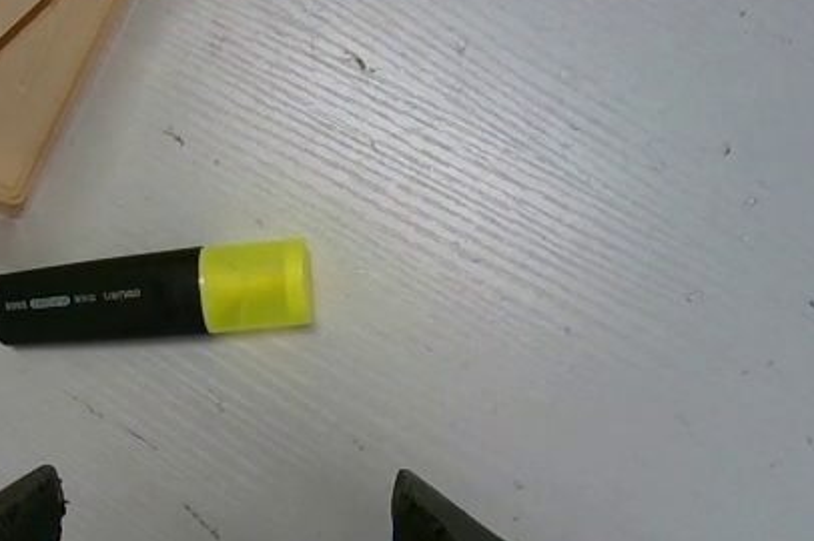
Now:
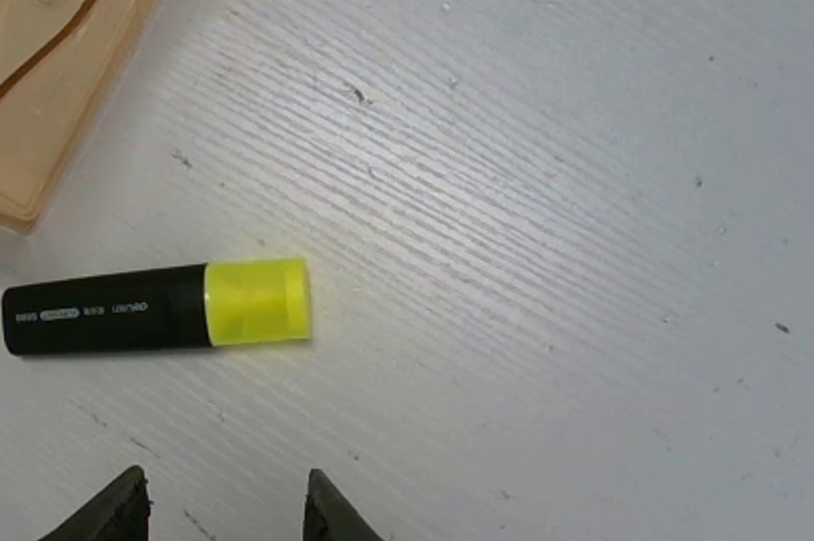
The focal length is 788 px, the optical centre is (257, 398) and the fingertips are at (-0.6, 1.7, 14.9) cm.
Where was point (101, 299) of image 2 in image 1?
[92, 286]
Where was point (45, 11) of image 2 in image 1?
out of view
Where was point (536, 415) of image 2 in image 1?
[550, 401]
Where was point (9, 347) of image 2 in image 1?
out of view
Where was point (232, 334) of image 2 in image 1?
[229, 320]
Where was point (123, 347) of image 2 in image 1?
[116, 336]
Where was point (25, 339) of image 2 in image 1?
[15, 328]
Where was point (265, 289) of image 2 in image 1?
[263, 273]
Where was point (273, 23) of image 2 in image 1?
out of view
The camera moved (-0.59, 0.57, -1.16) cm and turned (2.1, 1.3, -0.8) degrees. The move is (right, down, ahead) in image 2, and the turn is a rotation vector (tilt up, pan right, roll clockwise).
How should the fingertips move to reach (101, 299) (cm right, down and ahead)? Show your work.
Same point in image 1: (92, 286)
Lens distortion: small
Without the rotation = (92, 286) rotated by (-2.1, -1.3, 0.8) degrees = (75, 312)
Parallax in x = 75 - 101 = -26 px
Pixels from centre = 75 - 257 = -182 px
Depth = (focal length × move right - pixels from centre × move ahead) / parallax = (788 × (-0.59) - (-182) × (-1.16)) / (-26) = (-464.92 - 211.12) / (-26) = -676.04 / (-26) = 26.0 cm
Right of the camera = (x - centre x) × depth / focal length = (101 - 257) × 26.0 / 788 = -5.1 cm
Down from the camera = (y - centre y) × depth / focal length = (299 - 398) × 26.0 / 788 = -3.3 cm
Offset = (right, down, depth) - fingertips = (-5.1, -3.3, 26.0) - (-0.6, 1.7, 14.9) = (-4.5, -5.0, 11.1) cm
Between the fingers? no
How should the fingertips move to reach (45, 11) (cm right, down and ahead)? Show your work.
Same point in image 1: out of view, so can't triangulate
Estimated depth ≈ 27.2 cm
Right of the camera ≈ -7.4 cm
Down from the camera ≈ -13.5 cm
Offset = (right, down, depth) - fingertips = (-7.4, -13.5, 27.2) - (-0.6, 1.7, 14.9) = (-6.8, -15.2, 12.3) cm
Between the fingers? no
